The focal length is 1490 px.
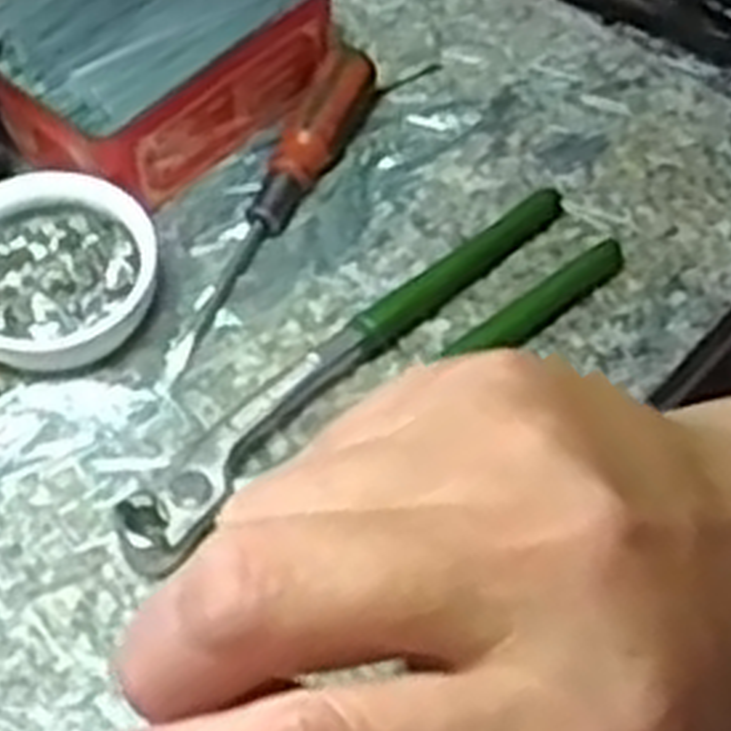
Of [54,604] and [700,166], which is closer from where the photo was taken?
[54,604]

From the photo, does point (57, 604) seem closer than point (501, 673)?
No

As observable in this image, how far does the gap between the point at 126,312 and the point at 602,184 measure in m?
0.185

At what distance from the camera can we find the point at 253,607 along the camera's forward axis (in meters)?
0.191

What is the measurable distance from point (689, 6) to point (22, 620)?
384 mm

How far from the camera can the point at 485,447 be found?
0.211 meters

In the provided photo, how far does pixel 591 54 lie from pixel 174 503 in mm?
265

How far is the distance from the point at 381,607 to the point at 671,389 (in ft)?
1.142

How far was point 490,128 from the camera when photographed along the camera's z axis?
1.894ft

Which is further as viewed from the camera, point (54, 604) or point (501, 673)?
point (54, 604)

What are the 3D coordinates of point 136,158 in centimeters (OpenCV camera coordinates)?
(-8.0, -7.3, 52.4)

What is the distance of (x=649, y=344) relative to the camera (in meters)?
0.518

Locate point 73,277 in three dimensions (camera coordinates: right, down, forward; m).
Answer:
(-0.101, -0.030, 0.518)

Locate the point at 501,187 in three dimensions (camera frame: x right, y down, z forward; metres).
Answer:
(0.051, -0.067, 0.559)

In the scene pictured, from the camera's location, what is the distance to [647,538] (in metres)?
0.205

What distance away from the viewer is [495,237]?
0.539m

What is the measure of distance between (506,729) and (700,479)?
0.062 meters

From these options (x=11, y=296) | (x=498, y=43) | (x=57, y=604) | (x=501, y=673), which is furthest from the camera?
(x=498, y=43)

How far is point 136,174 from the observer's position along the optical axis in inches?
20.73

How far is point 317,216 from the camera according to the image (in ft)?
1.805

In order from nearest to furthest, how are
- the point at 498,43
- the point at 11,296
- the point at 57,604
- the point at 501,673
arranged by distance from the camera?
1. the point at 501,673
2. the point at 57,604
3. the point at 11,296
4. the point at 498,43

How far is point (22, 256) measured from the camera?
0.525 metres

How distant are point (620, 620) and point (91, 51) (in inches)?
16.05
